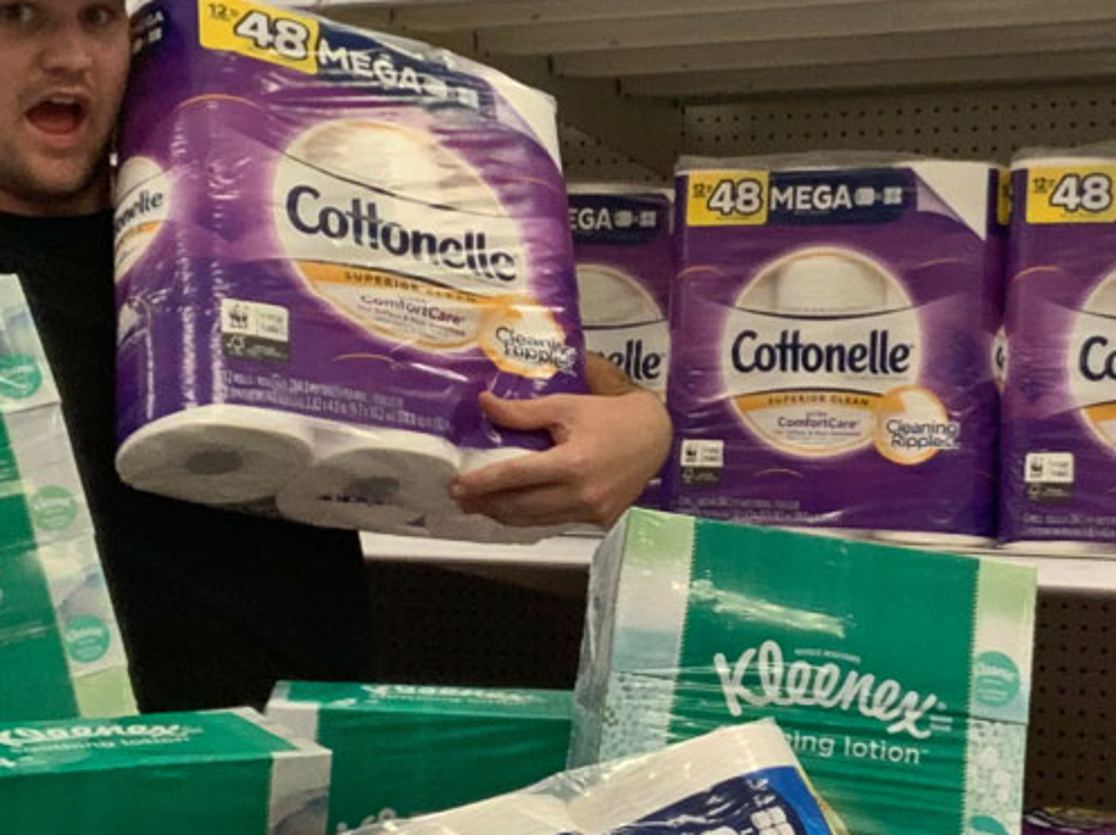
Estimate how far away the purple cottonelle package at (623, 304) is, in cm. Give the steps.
Opposite edges: (621, 181), (639, 387)
Actual size ≈ 23.7 cm
Size in the image = √((639 − 621)² + (387 − 181)²) = 207 px
Focal length ≈ 1990 px
Depth = focal length × actual size ÷ size in the image = 1990 × 23.7 ÷ 207 = 227.8 cm
